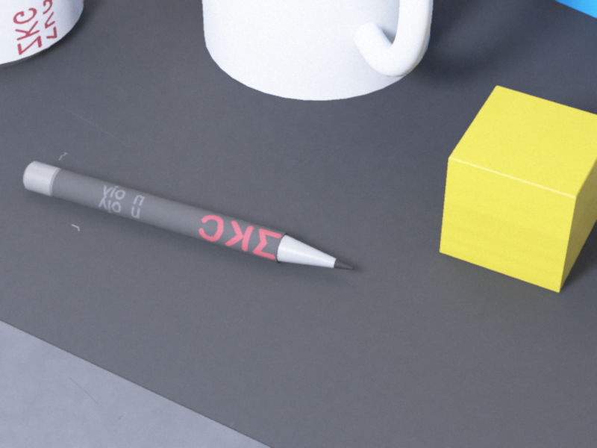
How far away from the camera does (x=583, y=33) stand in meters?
0.518

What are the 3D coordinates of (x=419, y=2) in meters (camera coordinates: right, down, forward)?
(0.036, -0.067, 0.425)

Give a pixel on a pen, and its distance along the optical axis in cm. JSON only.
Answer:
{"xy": [174, 216], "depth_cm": 43.3}

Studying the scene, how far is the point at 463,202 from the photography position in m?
0.416

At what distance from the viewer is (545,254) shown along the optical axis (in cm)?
41.4

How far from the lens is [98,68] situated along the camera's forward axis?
0.502m

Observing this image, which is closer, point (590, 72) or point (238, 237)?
point (238, 237)

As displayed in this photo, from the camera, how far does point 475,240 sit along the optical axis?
1.389ft

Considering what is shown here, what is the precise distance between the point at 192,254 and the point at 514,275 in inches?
3.86

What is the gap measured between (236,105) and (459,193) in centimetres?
10.4

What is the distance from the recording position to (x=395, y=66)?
0.449 meters

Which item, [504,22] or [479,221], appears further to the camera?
[504,22]

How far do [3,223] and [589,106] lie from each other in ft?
0.660

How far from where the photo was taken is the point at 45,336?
40.9cm

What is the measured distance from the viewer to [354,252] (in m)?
0.434

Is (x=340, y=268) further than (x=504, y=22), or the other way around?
(x=504, y=22)

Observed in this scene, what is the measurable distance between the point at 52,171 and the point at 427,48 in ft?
0.484

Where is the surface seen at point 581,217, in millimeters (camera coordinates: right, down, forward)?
(83, -2, 416)
